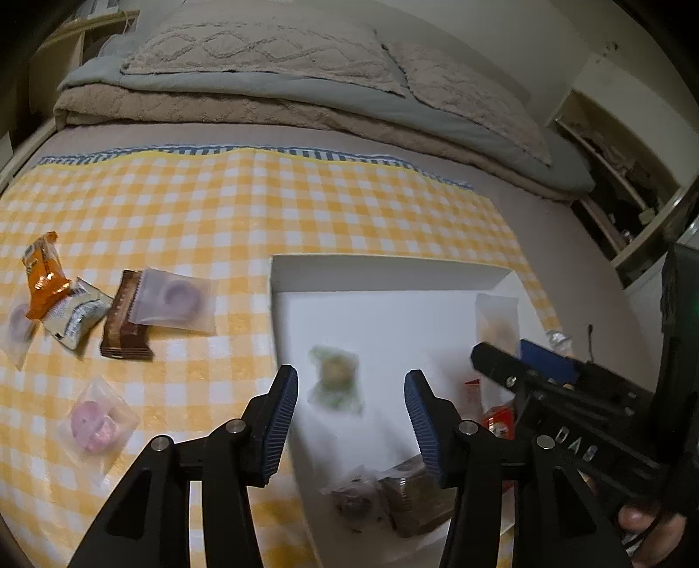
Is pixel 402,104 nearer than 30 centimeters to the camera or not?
No.
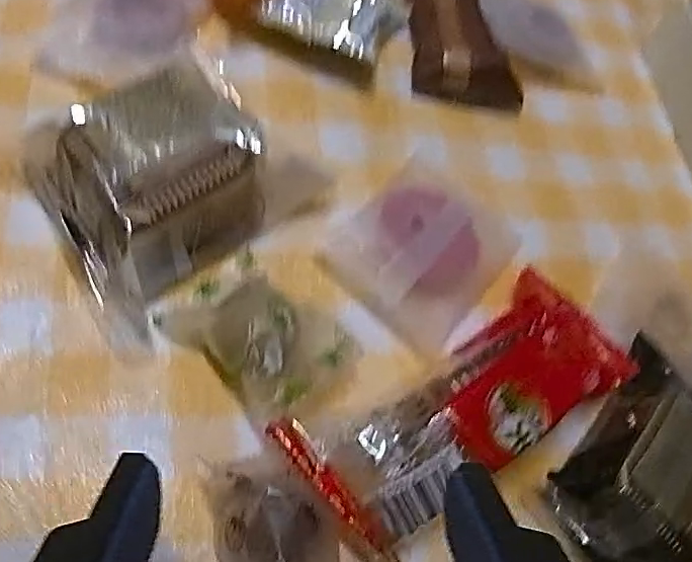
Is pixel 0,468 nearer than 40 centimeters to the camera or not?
Yes.
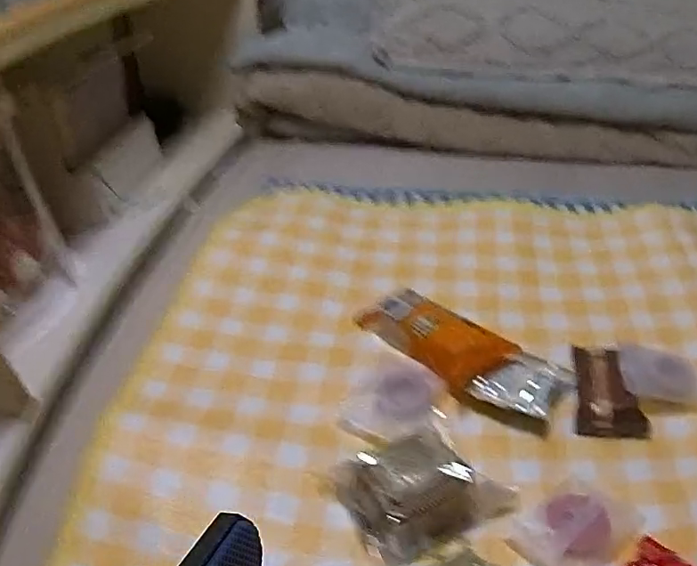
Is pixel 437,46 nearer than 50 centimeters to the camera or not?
No.
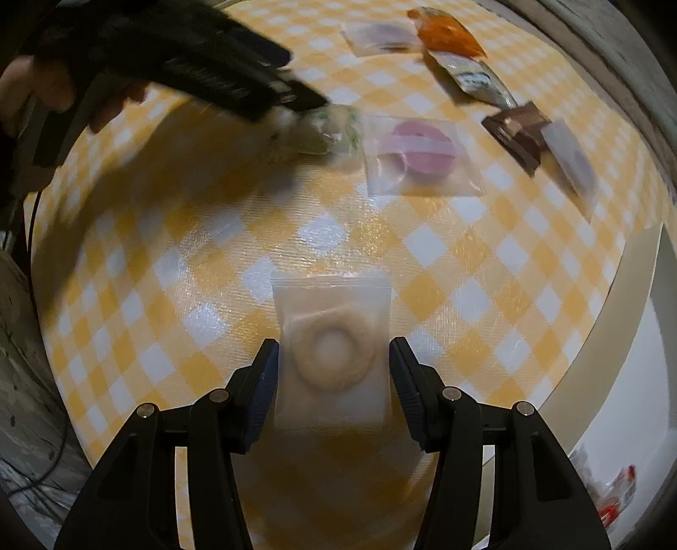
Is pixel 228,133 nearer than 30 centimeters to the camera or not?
Yes.
